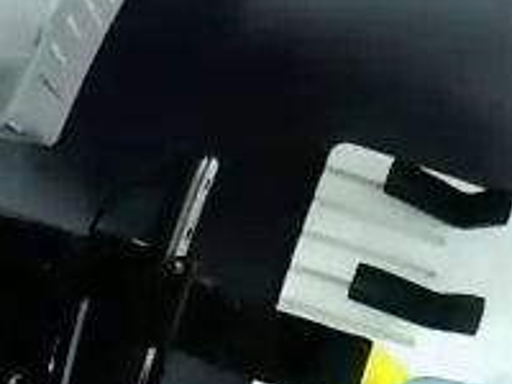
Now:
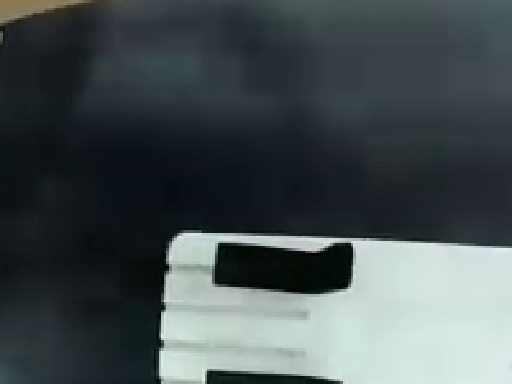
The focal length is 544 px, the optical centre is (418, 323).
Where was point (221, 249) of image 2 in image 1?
[394, 166]
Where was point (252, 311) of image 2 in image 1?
[396, 226]
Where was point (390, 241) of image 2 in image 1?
out of view
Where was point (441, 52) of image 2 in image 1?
out of view
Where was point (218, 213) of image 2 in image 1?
[380, 137]
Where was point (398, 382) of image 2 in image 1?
[505, 317]
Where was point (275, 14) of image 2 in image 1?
out of view
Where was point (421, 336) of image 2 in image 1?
out of view
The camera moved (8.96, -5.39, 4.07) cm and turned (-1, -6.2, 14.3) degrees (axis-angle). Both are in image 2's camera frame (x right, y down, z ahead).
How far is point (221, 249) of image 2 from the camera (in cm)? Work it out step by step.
Match in image 1: (394, 166)
Lens distortion: too large to triangulate
Estimated depth: about 24.1 cm
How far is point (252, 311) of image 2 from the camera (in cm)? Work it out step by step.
Match in image 1: (396, 226)
Lens distortion: too large to triangulate
Estimated depth: about 26.3 cm
